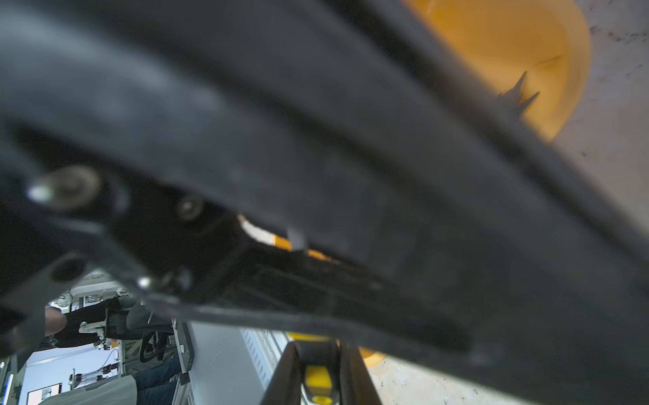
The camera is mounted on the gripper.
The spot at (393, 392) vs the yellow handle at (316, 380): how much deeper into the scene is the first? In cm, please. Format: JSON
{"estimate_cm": 13.5}
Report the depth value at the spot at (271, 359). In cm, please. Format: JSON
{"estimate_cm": 37.1}
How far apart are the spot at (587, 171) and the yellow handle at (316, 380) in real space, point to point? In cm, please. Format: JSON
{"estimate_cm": 17.6}
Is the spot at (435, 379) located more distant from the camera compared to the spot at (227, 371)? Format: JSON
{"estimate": false}
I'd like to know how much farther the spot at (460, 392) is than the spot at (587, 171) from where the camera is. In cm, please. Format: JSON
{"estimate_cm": 4.6}
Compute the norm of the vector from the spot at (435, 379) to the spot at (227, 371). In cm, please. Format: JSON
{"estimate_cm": 48.3}
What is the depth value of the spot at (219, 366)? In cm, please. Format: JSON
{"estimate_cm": 54.1}
